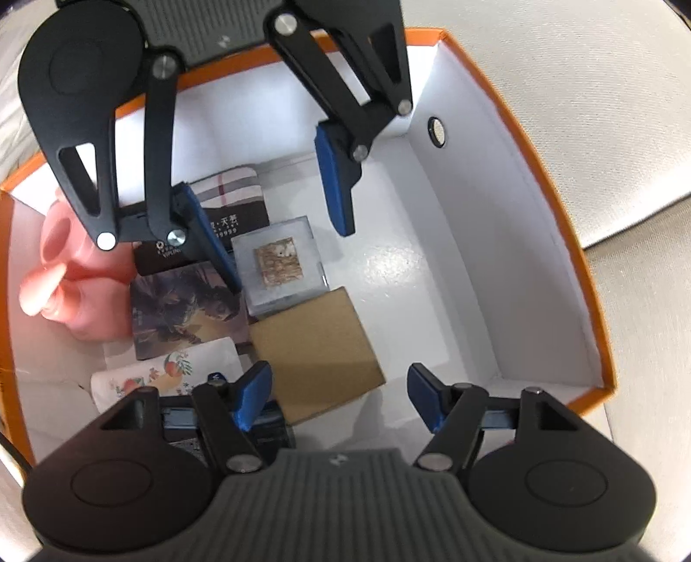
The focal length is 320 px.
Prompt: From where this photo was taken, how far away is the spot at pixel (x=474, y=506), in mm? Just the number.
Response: 43

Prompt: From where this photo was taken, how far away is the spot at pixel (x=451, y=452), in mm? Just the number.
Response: 59

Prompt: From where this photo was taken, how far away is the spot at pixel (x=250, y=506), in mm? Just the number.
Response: 43

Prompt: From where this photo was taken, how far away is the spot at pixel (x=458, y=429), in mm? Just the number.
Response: 68

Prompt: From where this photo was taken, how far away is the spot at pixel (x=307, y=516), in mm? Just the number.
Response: 42

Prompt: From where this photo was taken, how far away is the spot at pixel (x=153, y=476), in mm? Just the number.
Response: 47

